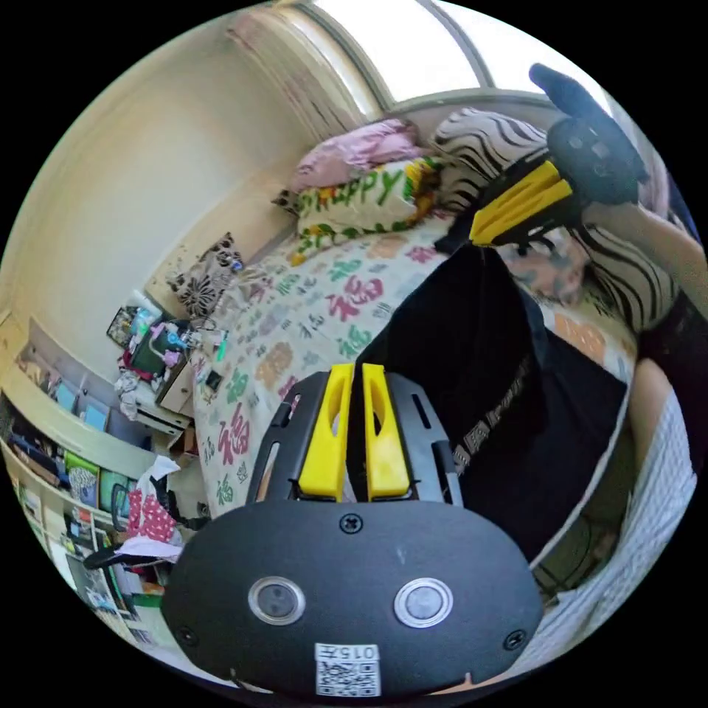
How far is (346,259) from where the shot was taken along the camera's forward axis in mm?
905

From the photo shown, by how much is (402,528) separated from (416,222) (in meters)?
1.11

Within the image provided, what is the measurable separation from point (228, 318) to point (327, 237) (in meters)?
0.79

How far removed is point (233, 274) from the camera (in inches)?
51.68

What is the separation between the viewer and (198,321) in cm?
128.0

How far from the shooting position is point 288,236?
5.043 ft

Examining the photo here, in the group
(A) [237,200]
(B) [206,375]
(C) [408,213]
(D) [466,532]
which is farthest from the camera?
(A) [237,200]

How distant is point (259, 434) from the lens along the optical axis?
1.971 ft

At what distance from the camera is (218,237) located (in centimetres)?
128.8

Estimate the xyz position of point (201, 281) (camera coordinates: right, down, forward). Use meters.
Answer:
(-1.164, -0.589, 1.214)

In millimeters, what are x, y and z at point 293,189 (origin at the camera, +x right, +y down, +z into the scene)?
(-494, -1300, 1213)

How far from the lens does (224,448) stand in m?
0.66

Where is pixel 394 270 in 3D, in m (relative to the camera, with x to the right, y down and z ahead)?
(0.137, -0.333, 0.718)

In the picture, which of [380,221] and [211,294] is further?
[211,294]

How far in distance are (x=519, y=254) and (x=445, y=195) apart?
1.925ft

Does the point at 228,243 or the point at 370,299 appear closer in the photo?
the point at 370,299

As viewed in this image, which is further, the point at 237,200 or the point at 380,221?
the point at 237,200

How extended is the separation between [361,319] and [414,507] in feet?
2.06

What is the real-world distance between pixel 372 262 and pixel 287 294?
1.470ft

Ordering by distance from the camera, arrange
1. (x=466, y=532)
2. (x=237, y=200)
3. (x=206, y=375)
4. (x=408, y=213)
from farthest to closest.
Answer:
(x=237, y=200) → (x=206, y=375) → (x=408, y=213) → (x=466, y=532)

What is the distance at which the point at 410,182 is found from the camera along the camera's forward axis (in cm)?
69.4

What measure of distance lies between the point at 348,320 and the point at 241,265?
121.9 cm

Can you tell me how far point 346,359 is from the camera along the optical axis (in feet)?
1.97
